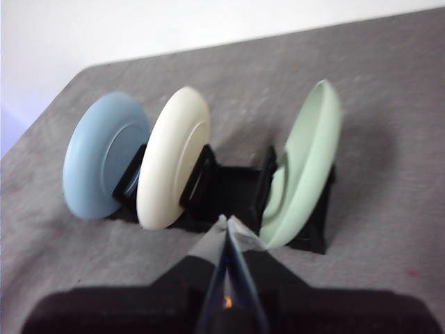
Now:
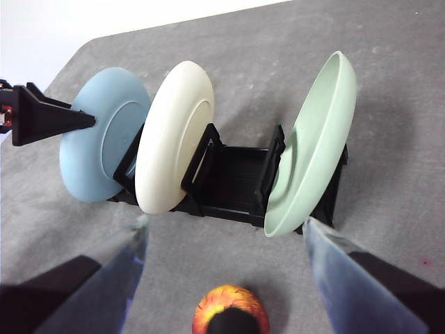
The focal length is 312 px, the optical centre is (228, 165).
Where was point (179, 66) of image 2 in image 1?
[178, 92]
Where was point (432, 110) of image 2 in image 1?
[411, 133]
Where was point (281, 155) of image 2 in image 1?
[273, 174]
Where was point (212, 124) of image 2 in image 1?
[208, 145]
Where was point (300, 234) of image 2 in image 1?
[293, 248]
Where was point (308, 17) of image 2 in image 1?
[296, 49]
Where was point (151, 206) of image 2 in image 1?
[151, 221]
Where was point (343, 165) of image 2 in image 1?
[332, 183]
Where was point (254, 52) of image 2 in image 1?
[246, 80]
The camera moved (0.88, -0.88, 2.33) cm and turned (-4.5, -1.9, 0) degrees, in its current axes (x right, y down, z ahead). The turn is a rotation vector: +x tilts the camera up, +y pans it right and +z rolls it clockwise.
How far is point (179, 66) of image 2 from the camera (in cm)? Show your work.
Match in image 1: (178, 92)
Lens distortion: small
Without the rotation = (178, 92) rotated by (4.5, 1.9, 0) degrees = (188, 66)
Disparity in x = 188 - 179 = 9 px, too small to triangulate
Depth ~ 33.7 cm
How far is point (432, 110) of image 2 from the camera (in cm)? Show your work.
Match in image 1: (411, 133)
Lens distortion: small
Without the rotation = (411, 133) rotated by (4.5, 1.9, 0) degrees = (427, 107)
Disparity in x = 427 - 432 = -5 px, too small to triangulate
Depth ~ 40.5 cm
